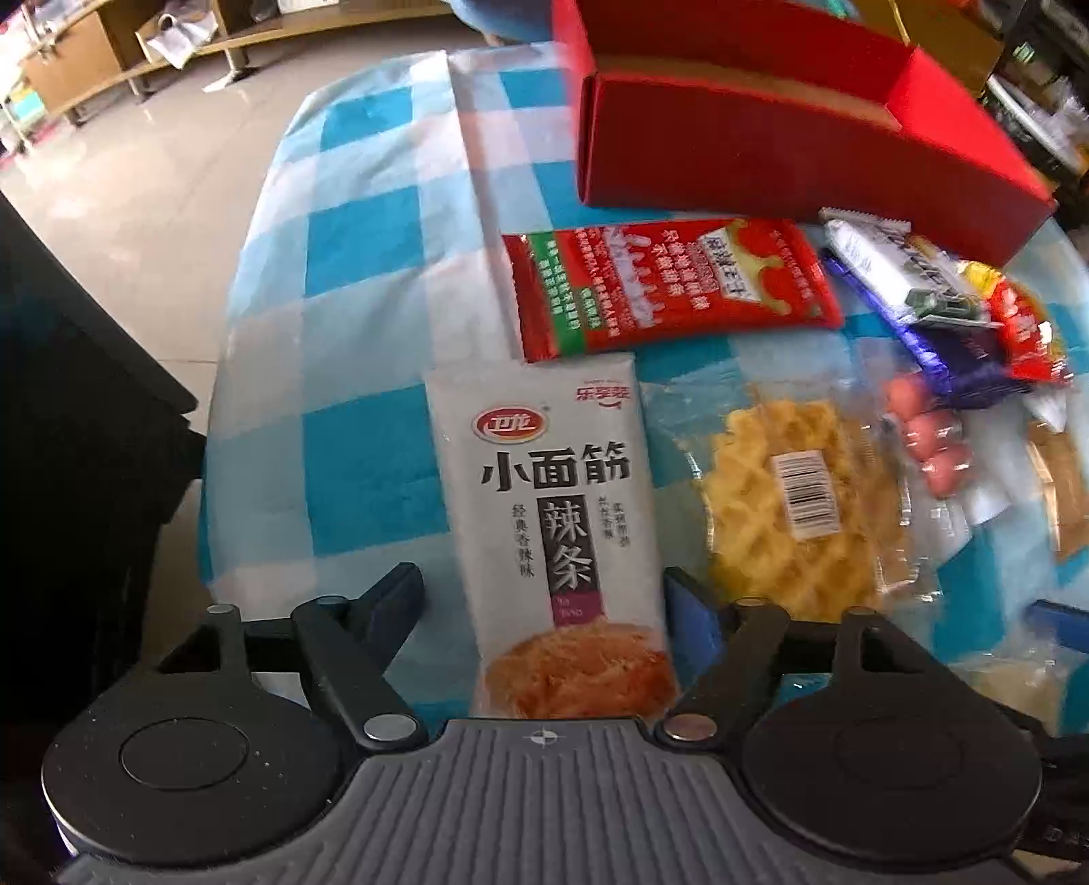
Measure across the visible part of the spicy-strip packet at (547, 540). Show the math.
Physical size ≈ 5.6 cm
Edge pixels: (458, 554), (653, 525)
Size in the image = √((653 − 458)² + (554 − 525)²) = 197 px
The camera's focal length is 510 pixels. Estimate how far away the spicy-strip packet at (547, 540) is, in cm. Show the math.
Depth = focal length × physical size ÷ size in the image = 510 × 5.6 ÷ 197 = 14.5 cm
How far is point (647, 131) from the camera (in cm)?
16.3
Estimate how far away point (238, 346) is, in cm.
18.9
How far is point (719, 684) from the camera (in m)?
0.070
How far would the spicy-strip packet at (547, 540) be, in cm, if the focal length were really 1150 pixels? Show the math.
Depth = focal length × physical size ÷ size in the image = 1150 × 5.6 ÷ 197 = 32.7 cm
